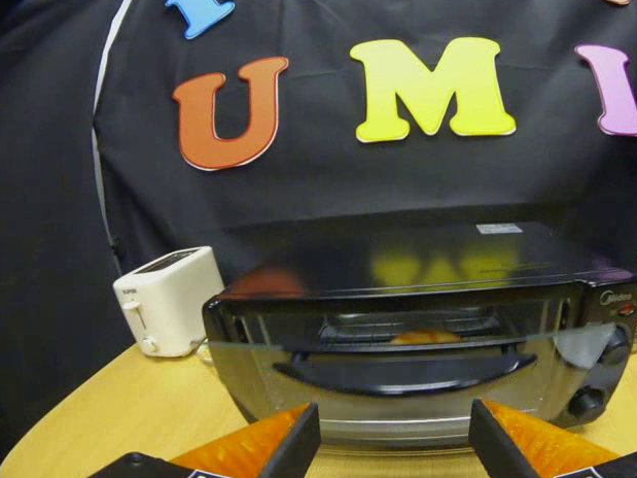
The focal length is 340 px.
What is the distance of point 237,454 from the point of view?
9.0cm

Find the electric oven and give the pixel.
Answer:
(418, 328)

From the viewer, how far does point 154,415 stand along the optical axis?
0.327m

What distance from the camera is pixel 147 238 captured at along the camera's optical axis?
79.9cm

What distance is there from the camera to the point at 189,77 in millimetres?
693

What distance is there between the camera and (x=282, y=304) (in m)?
0.206

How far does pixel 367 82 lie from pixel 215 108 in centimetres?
35.0

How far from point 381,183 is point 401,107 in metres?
0.184

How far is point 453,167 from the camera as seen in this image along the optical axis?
0.581 m

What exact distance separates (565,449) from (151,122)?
0.948m

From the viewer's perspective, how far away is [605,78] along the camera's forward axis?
0.433 meters

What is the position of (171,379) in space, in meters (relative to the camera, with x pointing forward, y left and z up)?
(0.412, 0.232, -0.221)

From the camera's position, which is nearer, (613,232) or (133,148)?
(613,232)

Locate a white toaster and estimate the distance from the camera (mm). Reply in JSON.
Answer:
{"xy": [168, 300], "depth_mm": 468}

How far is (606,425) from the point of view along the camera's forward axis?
161 mm

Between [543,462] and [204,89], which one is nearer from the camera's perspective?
[543,462]

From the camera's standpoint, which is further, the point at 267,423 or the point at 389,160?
the point at 389,160

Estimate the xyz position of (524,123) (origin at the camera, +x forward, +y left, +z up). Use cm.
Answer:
(52.5, -39.0, 27.9)

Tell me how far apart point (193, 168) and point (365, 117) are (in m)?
0.409
